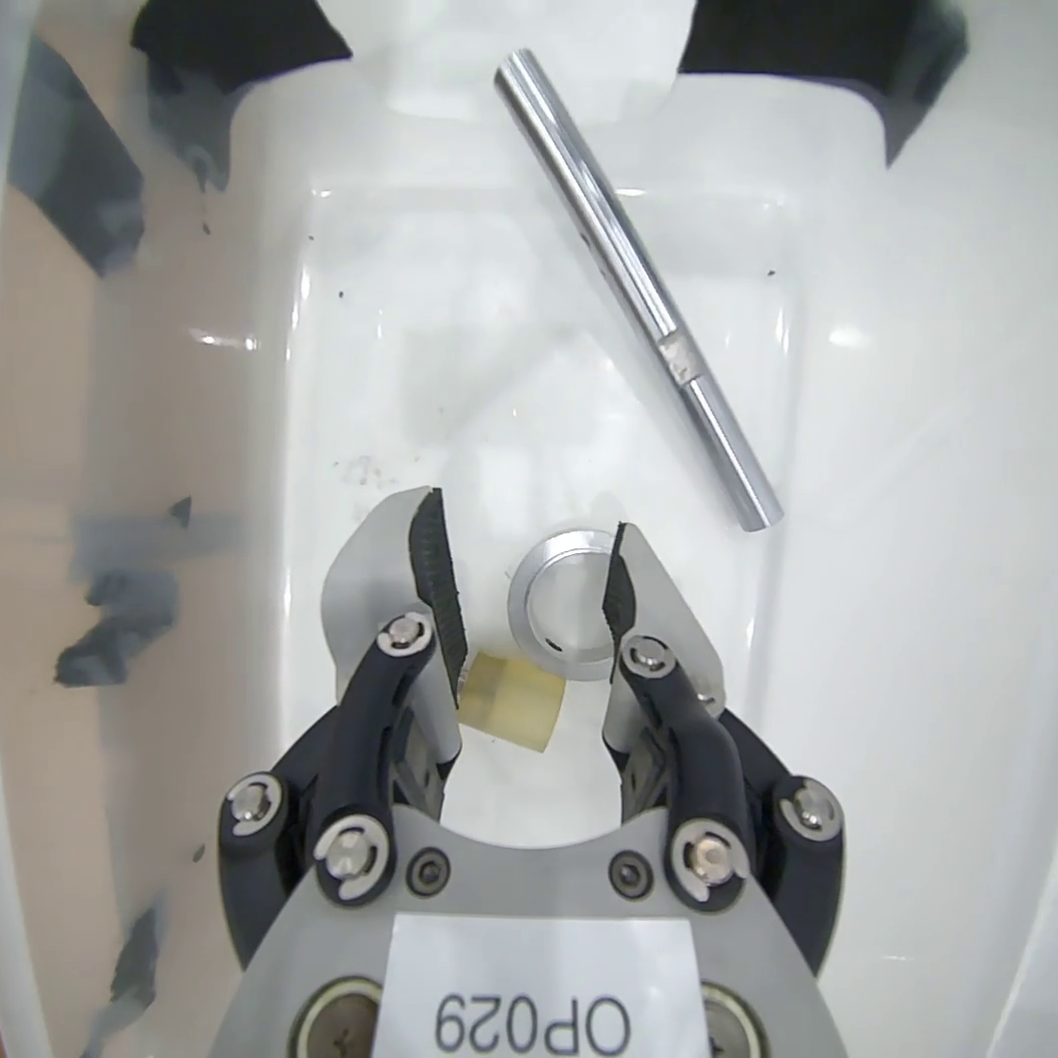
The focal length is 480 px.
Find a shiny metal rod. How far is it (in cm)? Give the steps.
Pixel: (542, 119)
Opposite edges: (508, 57), (770, 525)
Span in the image = √((770 − 508)² + (525 − 57)²) = 536 px
Physical span ≈ 16.3 cm
Depth = focal length × physical span ÷ span in the image = 480 × 16.3 ÷ 536 = 14.6 cm
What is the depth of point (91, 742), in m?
0.117
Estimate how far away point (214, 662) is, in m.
0.159
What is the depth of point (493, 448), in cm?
16.6
